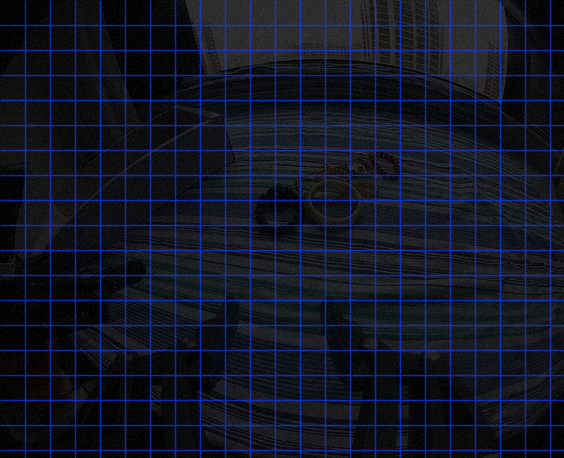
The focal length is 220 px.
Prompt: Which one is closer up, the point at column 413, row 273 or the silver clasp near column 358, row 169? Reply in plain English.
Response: The nearer to the camera, of the point at column 413, row 273 and the silver clasp near column 358, row 169, is the point at column 413, row 273.

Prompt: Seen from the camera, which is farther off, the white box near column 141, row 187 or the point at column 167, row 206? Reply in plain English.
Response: Between the point at column 167, row 206 and the white box near column 141, row 187, the one that lies farther from the camera is the point at column 167, row 206.

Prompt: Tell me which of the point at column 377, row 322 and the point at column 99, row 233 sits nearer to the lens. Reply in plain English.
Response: In the depth comparison of the point at column 377, row 322 and the point at column 99, row 233, the closer one is the point at column 377, row 322.

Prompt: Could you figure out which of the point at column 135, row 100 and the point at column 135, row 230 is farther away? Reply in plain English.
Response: Depth comparison of the point at column 135, row 100 and the point at column 135, row 230: the farther is the point at column 135, row 100.

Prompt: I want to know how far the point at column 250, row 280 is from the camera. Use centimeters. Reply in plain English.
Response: The distance from the camera to the point at column 250, row 280 comes out to 26.5 centimetres.

